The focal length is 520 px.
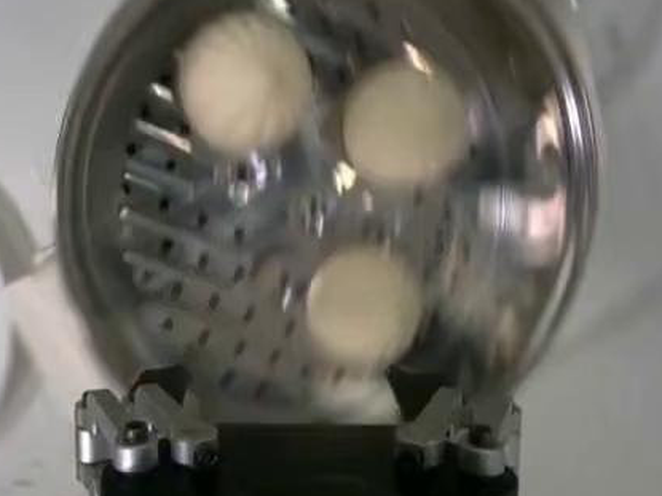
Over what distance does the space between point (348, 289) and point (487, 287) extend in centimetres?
11.1

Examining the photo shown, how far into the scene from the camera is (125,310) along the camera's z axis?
0.299 meters

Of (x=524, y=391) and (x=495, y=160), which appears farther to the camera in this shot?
(x=524, y=391)

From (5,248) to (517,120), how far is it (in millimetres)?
400

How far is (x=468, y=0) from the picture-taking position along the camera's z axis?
12.18 inches

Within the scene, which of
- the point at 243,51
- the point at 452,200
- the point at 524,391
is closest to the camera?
the point at 243,51

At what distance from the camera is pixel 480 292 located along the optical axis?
37.2cm

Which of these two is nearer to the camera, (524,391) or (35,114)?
(35,114)

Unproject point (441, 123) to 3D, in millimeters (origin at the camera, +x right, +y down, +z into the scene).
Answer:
(63, -72, 313)

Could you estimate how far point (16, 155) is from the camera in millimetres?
396

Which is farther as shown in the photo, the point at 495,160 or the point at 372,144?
the point at 495,160

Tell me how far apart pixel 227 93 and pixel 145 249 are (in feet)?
0.350

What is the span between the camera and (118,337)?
277 mm

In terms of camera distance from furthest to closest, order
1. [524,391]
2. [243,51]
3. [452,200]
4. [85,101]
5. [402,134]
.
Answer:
[524,391] → [452,200] → [402,134] → [243,51] → [85,101]

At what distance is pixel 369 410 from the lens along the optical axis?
363 millimetres

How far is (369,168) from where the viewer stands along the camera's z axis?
32.1 cm

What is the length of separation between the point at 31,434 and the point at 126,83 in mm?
336

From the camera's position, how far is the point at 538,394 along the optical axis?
61.1 centimetres

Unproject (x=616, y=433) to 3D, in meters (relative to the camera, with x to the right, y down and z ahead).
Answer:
(0.339, 0.222, 0.667)

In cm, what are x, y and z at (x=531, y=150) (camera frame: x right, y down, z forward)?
(12.7, -6.2, 35.2)

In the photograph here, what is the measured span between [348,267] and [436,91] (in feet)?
0.376

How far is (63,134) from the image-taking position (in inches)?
8.49

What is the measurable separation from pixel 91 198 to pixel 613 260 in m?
0.568
